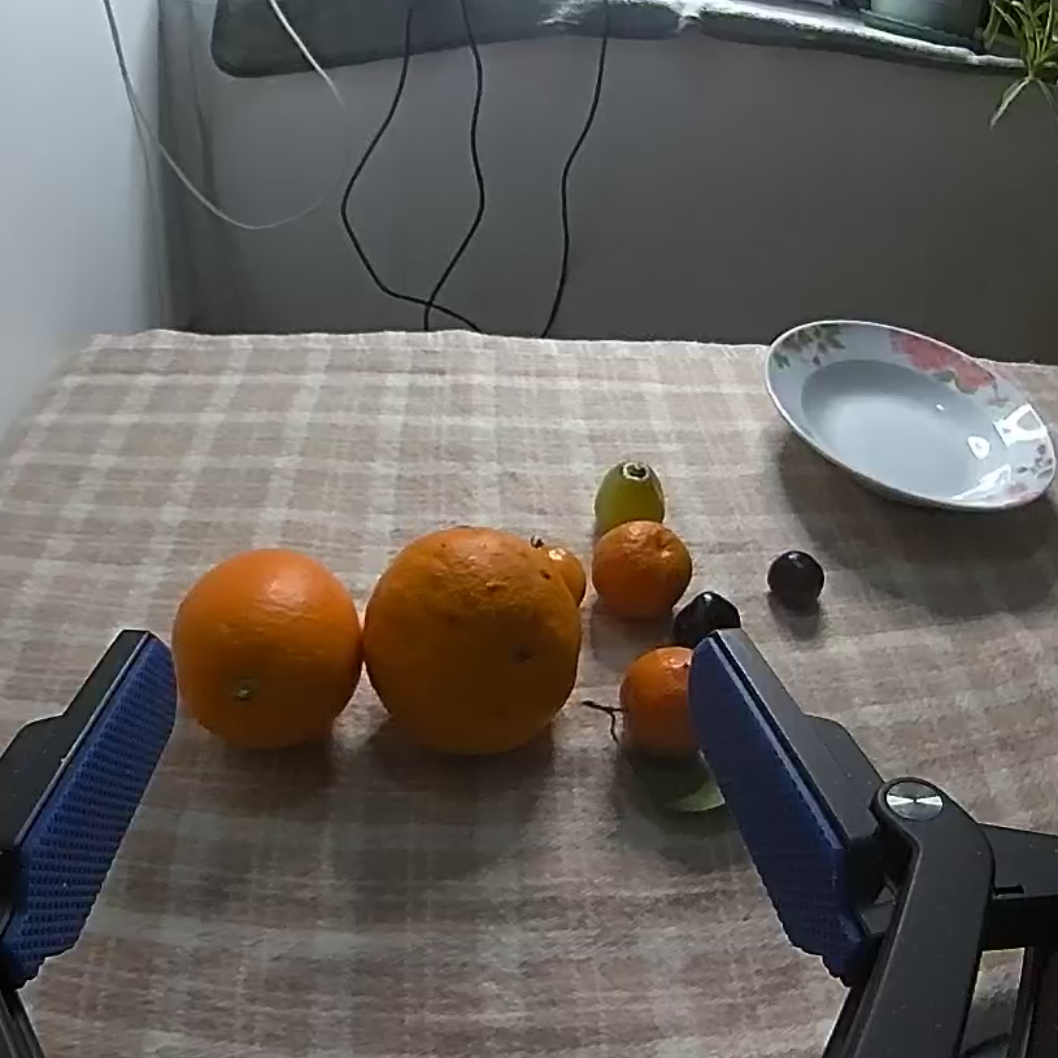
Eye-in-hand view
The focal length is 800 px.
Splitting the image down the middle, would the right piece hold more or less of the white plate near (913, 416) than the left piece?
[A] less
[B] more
[B]
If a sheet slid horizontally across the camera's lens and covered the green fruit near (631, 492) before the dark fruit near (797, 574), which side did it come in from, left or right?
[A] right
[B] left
[B]
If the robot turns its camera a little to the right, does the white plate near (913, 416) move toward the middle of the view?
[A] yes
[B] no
[A]
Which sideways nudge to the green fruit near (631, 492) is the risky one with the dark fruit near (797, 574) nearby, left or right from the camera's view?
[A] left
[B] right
[B]
